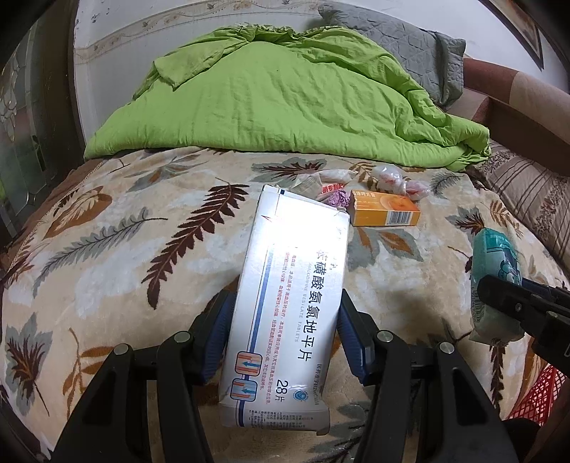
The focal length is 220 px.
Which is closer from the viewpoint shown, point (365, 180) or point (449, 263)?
point (449, 263)

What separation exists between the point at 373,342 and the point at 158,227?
0.258m

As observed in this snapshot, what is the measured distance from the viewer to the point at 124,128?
413 millimetres

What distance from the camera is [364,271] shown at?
21.3cm

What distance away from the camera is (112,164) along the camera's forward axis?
40.7 cm

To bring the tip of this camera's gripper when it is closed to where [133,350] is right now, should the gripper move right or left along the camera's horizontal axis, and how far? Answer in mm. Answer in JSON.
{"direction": "left", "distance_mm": 60}

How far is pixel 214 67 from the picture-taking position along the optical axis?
44.2cm

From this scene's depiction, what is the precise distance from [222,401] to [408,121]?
738 millimetres

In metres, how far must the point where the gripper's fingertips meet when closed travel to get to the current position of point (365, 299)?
0.095

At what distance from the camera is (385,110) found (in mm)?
524

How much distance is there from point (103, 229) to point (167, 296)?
7.27 inches

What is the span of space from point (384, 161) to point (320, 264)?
1.569 ft

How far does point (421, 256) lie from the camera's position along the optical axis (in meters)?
0.231

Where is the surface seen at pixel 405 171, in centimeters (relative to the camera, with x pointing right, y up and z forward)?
(28.6, 15.5, 44.5)

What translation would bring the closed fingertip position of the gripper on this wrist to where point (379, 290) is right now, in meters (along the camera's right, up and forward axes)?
(0.093, -0.017, 0.064)

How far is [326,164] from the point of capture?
0.425m

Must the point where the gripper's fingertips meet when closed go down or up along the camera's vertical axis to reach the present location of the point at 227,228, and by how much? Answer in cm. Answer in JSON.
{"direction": "up", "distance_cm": 4.6}

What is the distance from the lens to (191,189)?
31.0 cm

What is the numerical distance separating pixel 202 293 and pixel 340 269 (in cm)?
13.0

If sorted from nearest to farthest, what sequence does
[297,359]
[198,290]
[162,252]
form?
1. [297,359]
2. [198,290]
3. [162,252]

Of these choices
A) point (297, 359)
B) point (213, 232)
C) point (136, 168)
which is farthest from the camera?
point (136, 168)

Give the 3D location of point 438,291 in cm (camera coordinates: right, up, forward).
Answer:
(16.6, -5.8, 18.8)

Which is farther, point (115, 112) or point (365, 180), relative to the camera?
point (115, 112)

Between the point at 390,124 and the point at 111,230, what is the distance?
0.712 meters

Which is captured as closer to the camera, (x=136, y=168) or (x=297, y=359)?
(x=297, y=359)

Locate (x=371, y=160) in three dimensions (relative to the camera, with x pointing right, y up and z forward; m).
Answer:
(0.210, 0.186, 0.475)

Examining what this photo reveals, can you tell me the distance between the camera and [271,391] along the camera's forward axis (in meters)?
0.084
